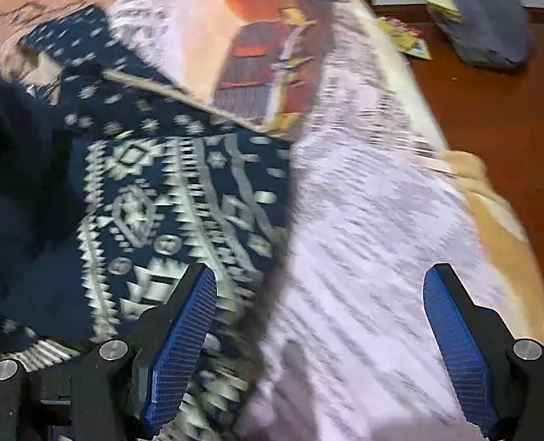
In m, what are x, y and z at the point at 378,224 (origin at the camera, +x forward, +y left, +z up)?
(0.229, -0.063, -0.003)

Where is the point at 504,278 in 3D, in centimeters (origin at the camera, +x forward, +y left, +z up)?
(21.0, -14.0, -4.0)

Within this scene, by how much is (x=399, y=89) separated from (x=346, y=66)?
0.063 m

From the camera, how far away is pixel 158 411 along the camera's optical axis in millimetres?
70

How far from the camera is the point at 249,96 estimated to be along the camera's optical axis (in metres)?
0.375

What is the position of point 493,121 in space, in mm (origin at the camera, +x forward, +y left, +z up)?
(956, -618, 269)

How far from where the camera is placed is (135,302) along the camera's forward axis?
19.8 cm

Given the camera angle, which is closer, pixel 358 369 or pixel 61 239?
pixel 358 369

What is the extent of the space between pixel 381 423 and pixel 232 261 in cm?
10.8

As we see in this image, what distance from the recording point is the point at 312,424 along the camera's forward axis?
16.1 centimetres

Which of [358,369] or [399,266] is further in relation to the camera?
[399,266]

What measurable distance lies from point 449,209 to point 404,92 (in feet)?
0.654

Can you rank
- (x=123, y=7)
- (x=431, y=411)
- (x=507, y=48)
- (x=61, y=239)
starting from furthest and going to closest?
(x=507, y=48) → (x=123, y=7) → (x=61, y=239) → (x=431, y=411)

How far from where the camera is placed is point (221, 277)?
0.642 ft

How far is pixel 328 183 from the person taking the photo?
259 millimetres

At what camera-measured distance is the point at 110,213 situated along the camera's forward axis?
233mm

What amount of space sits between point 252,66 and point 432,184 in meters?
0.244

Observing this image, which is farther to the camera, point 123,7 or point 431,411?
point 123,7

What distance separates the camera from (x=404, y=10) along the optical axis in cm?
125.5

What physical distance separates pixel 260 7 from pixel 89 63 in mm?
257

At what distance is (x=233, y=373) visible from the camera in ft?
0.567

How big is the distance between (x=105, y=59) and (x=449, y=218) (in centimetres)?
35.5

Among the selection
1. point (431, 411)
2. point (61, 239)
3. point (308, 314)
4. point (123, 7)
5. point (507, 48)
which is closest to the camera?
point (431, 411)
